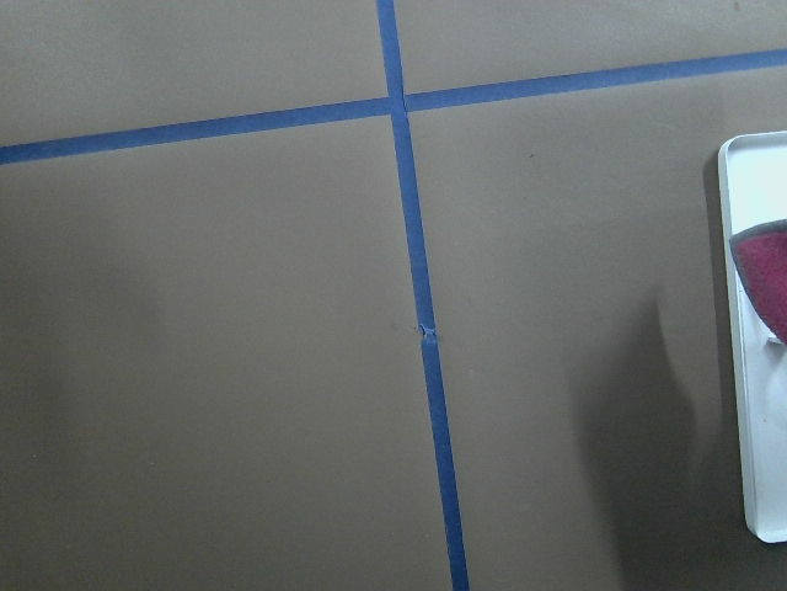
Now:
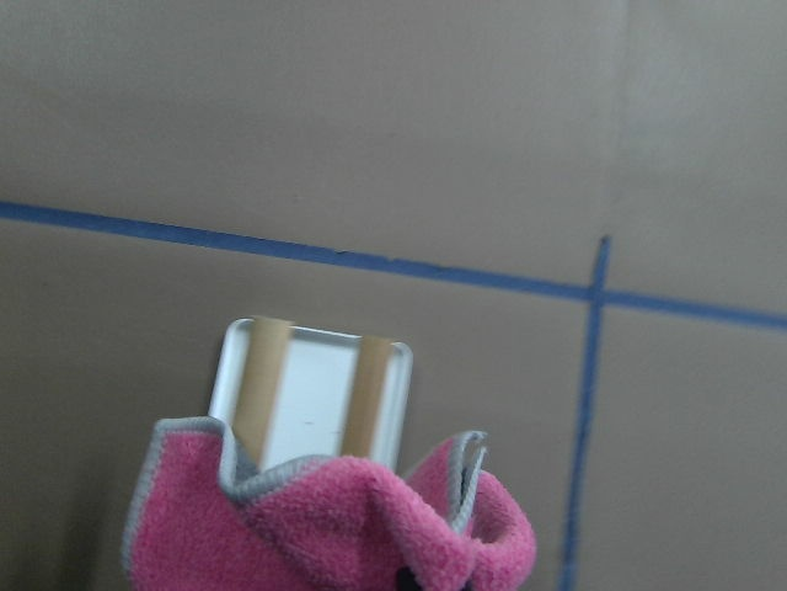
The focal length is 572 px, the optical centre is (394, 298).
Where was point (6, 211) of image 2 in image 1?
[475, 96]
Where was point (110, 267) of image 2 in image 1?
[586, 124]
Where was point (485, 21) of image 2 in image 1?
out of view
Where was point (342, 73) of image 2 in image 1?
out of view
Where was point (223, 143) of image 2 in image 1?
out of view
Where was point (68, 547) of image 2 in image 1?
[626, 386]
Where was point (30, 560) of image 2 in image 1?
[597, 406]
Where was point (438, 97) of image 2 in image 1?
out of view
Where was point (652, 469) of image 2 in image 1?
out of view
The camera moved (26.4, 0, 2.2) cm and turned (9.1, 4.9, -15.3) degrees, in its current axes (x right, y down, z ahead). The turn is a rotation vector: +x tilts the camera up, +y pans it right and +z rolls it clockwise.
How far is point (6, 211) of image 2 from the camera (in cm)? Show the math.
In image 1: (475, 96)
Lens distortion: small
With the camera's turn undone = (475, 96) rotated by (-9.1, -4.9, 15.3) degrees = (460, 215)
Parallax in x = 460 - 6 = 454 px
Pixels from centre = 460 - 394 = 66 px
Depth = (focal length * move right - pixels from centre * move ahead) / parallax = (572 * 26.4 - 66 * 2.2) / 454 = (15100.8 - 145.2) / 454 = 14955.6 / 454 = 32.9 cm
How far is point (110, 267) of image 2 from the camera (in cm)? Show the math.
In image 1: (586, 124)
Lens distortion: small
With the camera's turn undone = (586, 124) rotated by (-9.1, -4.9, 15.3) degrees = (554, 268)
Parallax in x = 554 - 110 = 444 px
Pixels from centre = 554 - 394 = 160 px
Depth = (focal length * move right - pixels from centre * move ahead) / parallax = (572 * 26.4 - 160 * 2.2) / 444 = (15100.8 - 352) / 444 = 14748.8 / 444 = 33.2 cm
